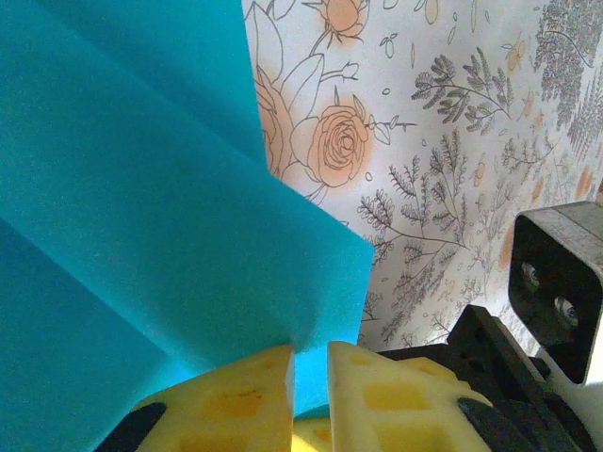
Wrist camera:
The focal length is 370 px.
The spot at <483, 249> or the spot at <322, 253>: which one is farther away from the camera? spot at <483, 249>
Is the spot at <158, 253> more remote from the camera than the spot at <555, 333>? no
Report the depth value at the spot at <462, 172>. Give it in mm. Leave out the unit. 187
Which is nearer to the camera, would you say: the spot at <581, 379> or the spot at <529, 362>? spot at <581, 379>
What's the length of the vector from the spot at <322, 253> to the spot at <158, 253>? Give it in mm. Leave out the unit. 37
